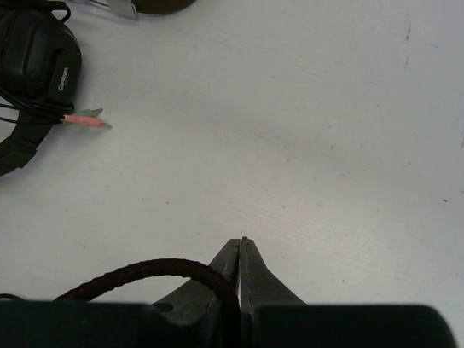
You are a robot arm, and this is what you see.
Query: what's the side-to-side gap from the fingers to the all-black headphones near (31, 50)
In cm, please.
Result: left: 18.2 centimeters
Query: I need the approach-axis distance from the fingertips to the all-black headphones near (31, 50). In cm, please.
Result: about 19.6 centimeters
